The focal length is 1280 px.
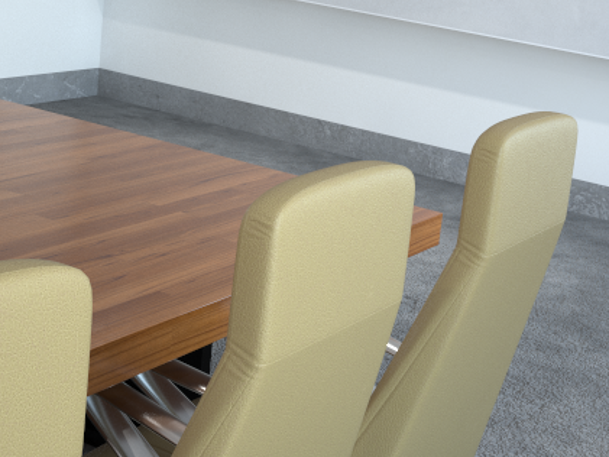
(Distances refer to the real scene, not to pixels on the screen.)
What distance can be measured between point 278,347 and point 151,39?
741 centimetres

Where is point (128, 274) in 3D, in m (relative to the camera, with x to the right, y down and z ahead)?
(-0.40, 0.10, 3.05)

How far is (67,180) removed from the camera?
3.78 meters

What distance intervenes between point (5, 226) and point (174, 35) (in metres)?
5.86

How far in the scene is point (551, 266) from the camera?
21.3 ft

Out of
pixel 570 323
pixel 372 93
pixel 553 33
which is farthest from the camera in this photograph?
pixel 372 93

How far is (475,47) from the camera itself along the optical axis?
25.5 ft

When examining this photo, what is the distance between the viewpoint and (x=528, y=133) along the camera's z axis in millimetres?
2616

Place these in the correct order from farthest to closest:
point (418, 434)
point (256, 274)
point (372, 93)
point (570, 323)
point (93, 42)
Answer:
point (93, 42) → point (372, 93) → point (570, 323) → point (418, 434) → point (256, 274)

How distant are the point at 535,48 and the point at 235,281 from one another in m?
5.91

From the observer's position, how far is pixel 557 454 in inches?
173

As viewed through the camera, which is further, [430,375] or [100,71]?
[100,71]

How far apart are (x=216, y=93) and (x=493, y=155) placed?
650 cm

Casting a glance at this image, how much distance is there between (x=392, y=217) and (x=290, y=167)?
5.82 m

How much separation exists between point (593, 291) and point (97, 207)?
10.8 feet

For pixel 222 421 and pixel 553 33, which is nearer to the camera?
pixel 222 421

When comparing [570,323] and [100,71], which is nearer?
[570,323]

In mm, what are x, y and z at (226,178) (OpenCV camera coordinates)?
(-236, -154, 3974)

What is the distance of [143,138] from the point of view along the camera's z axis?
438 cm

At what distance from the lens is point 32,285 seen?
58.1 inches

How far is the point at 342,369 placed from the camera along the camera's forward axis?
220 centimetres

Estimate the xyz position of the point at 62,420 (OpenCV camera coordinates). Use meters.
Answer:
(-0.28, 0.22, 1.57)

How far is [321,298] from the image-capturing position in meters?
2.03
